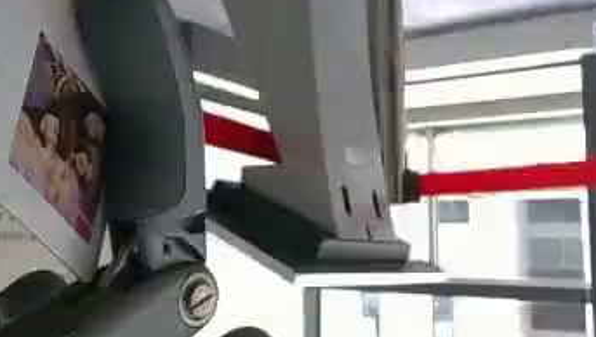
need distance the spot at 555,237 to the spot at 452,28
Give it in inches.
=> ~42.3 inches
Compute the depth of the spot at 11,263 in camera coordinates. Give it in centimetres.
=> ~371.4 centimetres
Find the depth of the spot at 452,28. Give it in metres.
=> ~3.764 metres
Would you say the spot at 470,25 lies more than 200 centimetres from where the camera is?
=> Yes
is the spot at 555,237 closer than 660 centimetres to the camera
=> Yes
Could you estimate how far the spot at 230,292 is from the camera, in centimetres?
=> ~357.5 centimetres
